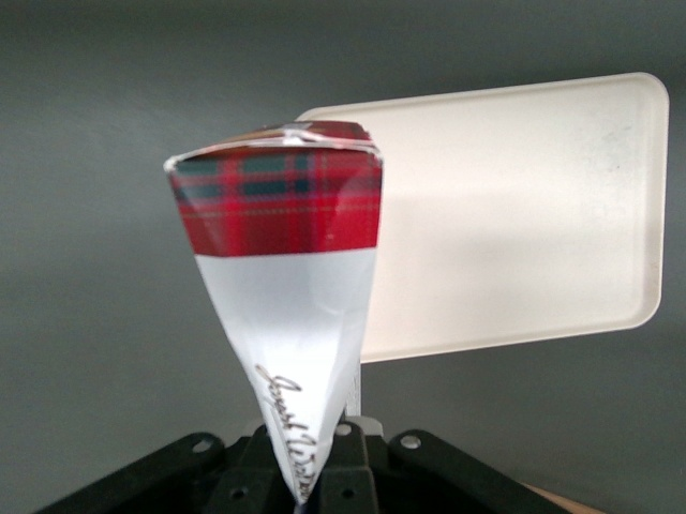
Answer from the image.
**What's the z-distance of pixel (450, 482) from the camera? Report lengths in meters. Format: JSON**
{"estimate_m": 0.092}

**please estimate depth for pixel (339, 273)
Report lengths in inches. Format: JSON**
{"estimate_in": 3.7}

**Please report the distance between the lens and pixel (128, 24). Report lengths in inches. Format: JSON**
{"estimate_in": 15.3}

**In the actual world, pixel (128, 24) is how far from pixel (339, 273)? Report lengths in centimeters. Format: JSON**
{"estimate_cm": 42.4}

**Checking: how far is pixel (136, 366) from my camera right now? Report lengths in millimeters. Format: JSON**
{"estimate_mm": 452}

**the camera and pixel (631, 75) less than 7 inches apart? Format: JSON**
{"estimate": false}

